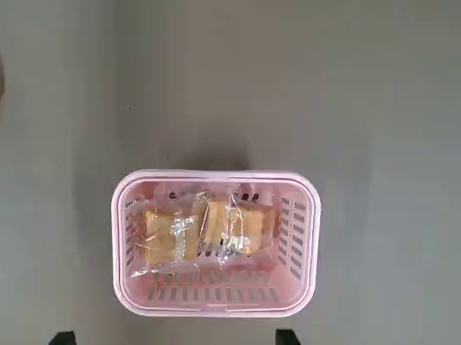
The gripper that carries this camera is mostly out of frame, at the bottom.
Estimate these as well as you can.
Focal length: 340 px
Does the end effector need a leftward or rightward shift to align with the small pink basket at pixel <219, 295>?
Right

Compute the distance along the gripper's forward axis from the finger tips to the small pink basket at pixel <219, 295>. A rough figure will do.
Approx. 35 cm

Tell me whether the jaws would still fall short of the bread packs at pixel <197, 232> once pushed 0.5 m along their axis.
No

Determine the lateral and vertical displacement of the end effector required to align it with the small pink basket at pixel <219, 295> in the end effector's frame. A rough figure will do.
4 cm right, 11 cm down

